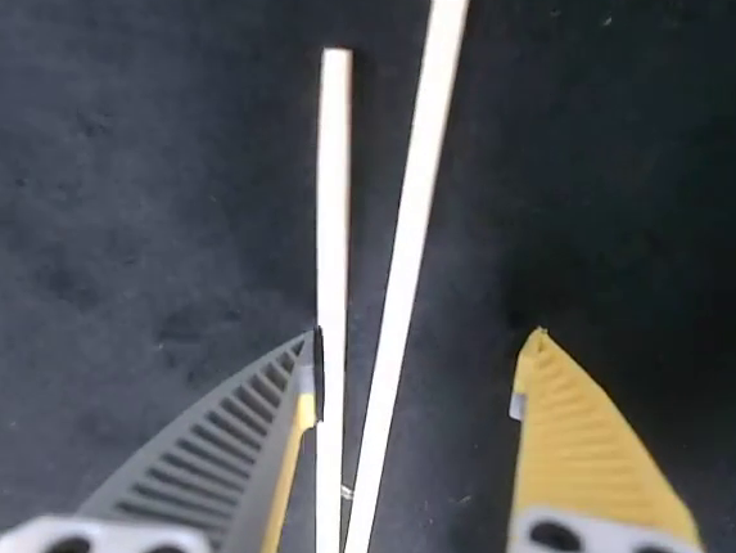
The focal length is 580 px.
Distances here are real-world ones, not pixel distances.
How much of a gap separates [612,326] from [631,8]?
0.07 metres

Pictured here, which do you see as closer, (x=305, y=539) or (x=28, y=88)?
(x=28, y=88)

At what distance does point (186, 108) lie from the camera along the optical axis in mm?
114

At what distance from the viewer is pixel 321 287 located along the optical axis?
0.443ft

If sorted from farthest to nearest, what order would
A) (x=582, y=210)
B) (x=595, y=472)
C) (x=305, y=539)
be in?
(x=305, y=539) > (x=582, y=210) > (x=595, y=472)

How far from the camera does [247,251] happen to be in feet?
0.43

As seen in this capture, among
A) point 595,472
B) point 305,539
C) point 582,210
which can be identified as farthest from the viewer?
point 305,539

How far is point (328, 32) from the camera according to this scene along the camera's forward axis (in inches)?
4.28

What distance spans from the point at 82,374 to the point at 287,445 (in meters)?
0.07

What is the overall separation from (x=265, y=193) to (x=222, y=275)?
0.02 m

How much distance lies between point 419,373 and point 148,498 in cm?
7.9

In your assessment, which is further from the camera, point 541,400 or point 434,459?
point 434,459

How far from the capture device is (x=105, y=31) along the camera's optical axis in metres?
0.11

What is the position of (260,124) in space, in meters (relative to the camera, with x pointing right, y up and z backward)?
(-0.022, 0.030, -0.116)

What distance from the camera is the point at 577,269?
133 mm

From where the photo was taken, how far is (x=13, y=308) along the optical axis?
138 mm

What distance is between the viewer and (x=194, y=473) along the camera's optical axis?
0.295 ft

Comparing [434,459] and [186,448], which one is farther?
[434,459]

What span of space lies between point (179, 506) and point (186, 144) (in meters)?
0.07

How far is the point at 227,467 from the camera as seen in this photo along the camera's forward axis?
0.09 metres

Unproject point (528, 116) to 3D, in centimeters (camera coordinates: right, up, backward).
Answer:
(3.2, 3.2, -11.6)

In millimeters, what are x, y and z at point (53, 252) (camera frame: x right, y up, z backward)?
(-71, 5, -131)

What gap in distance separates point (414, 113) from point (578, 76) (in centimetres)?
3.2
